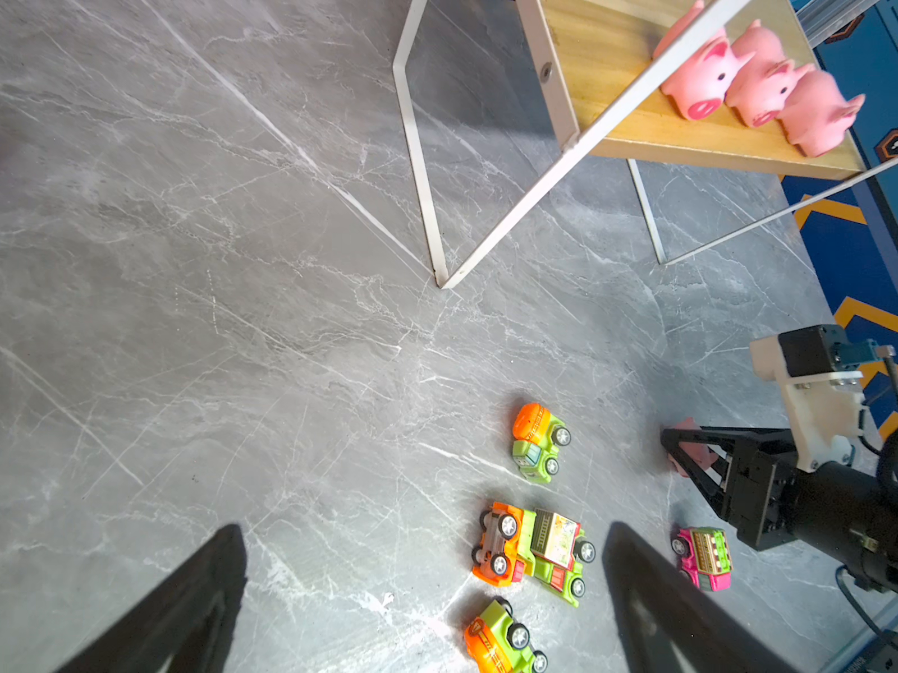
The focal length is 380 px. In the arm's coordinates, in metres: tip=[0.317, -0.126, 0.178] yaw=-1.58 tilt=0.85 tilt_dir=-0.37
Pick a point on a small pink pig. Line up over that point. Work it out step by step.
Small pink pig: at (696, 85)
Where the gripper would land: (329, 493)
Error right in the picture ≈ 0.135 m
Error up in the picture ≈ 0.183 m
Picture right, in the arm's axes = (cos(yaw), sin(yaw)) = (cos(-1.58), sin(-1.58)) = (-0.009, -1.000)
Picture up, in the arm's axes = (-sin(yaw), cos(yaw)) = (1.000, -0.009)
Move = error right × picture right + error up × picture up = 0.135 × (-0.009, -1.000) + 0.183 × (1.000, -0.009) = (0.182, -0.137) m
Goal = tip + move = (0.317, -0.126) + (0.182, -0.137) = (0.499, -0.263) m
Length of the move = √(0.182² + (-0.137)²) = 0.228 m
Lined up before the move (within 0.02 m)? 0.228 ≥ 0.02, so no
